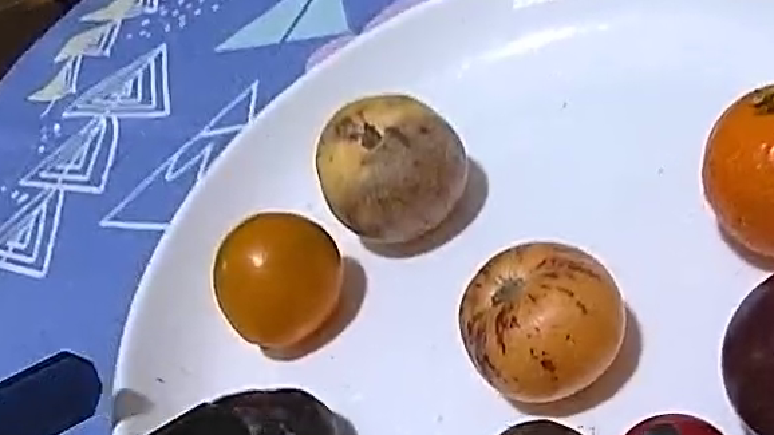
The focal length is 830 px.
Which is horizontally closer to the image's right edge, the streaked orange fruit seen at (543, 324) or the yellow-orange fruit seen at (279, 281)? -> the streaked orange fruit
If this photo is mirrored horizontally, which side of the streaked orange fruit seen at (543, 324) will the yellow-orange fruit seen at (279, 281) be on, right or left? -> right
